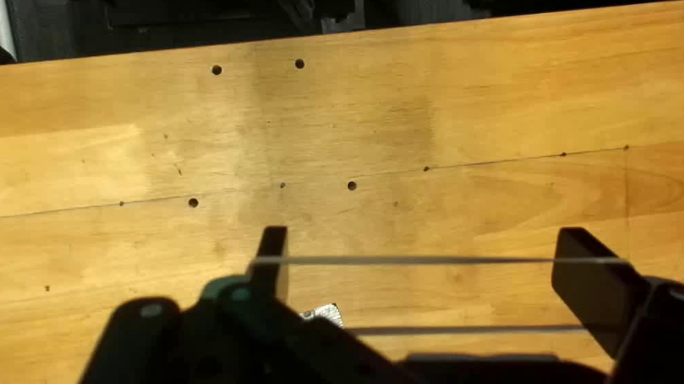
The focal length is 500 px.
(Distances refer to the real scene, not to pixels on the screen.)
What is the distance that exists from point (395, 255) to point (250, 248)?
149 millimetres

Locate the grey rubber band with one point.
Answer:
(408, 260)

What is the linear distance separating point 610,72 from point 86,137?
0.520 metres

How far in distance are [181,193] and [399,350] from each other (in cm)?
28.2

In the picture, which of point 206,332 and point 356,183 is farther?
point 356,183

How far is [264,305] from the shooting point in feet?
0.364

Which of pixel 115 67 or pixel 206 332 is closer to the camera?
pixel 206 332

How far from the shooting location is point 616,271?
13.2 cm

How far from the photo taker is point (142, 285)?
1.645 ft

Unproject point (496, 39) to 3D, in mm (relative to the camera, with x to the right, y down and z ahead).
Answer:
(152, -151, 493)

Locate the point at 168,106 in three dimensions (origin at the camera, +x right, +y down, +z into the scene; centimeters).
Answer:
(-16.6, -8.2, 47.4)

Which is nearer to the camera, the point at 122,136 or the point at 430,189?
the point at 122,136

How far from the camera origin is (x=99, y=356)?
93 millimetres

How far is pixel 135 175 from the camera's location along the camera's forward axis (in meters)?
0.482

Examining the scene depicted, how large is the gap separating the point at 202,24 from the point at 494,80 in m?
0.948

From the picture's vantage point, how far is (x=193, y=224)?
1.626 ft

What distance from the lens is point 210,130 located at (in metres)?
0.482

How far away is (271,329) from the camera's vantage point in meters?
0.098
